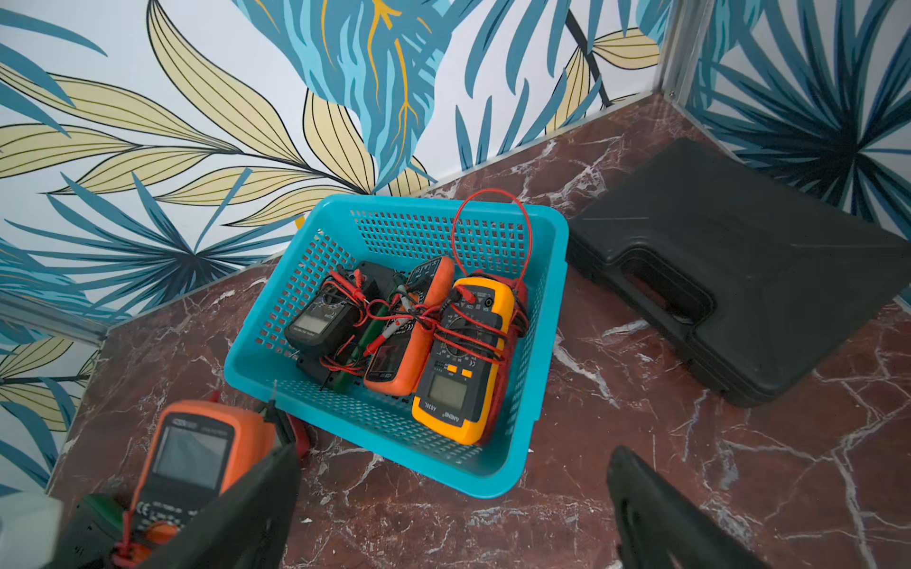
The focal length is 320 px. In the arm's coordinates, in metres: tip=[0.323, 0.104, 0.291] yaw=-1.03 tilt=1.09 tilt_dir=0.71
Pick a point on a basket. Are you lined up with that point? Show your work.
Basket: pixel (433, 203)
Spot straight below the gripper: (533, 499)
Offset right in the picture ~ -0.070 m
Offset up in the picture ~ 0.285 m
Picture right, in the arm's axes = (cos(yaw), sin(yaw)) = (cos(-1.03), sin(-1.03)) = (0.515, -0.857)
Picture up, in the arm's axes = (-sin(yaw), cos(yaw)) = (0.857, 0.515)
Move = offset right * picture right + offset up * picture up = -0.070 * (0.515, -0.857) + 0.285 * (0.857, 0.515) = (0.208, 0.207) m
New position = tip + move = (0.323, 0.104) + (0.208, 0.207) = (0.531, 0.311) m
Length of the move = sqrt(0.208**2 + 0.207**2) = 0.293 m
Lined up (within 0.02 m)? 0.293 >= 0.02, so no
